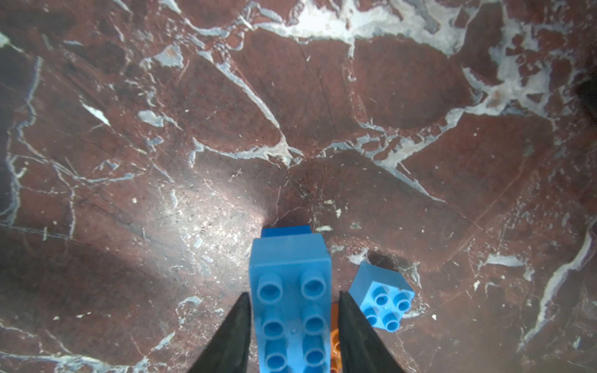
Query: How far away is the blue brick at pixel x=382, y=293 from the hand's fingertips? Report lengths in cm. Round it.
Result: About 7 centimetres straight-line.
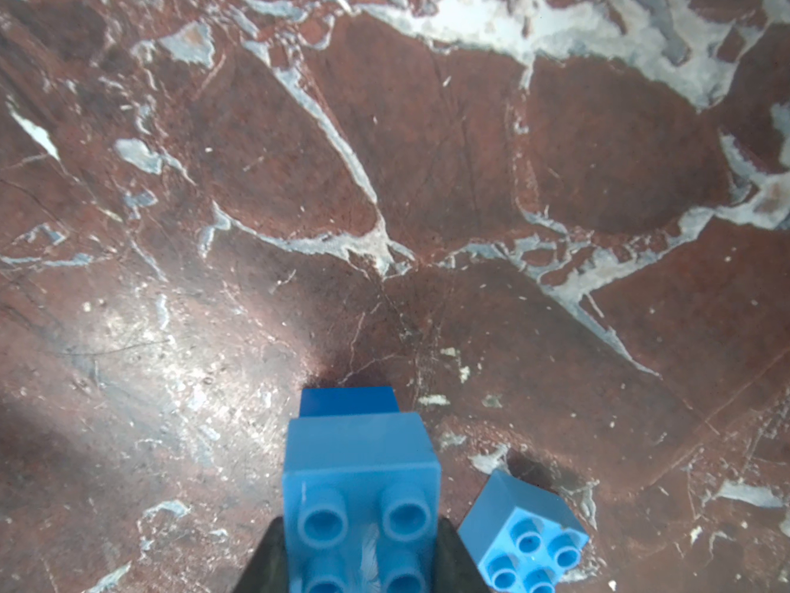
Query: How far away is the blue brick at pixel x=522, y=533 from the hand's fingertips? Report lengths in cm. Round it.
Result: About 7 centimetres straight-line.
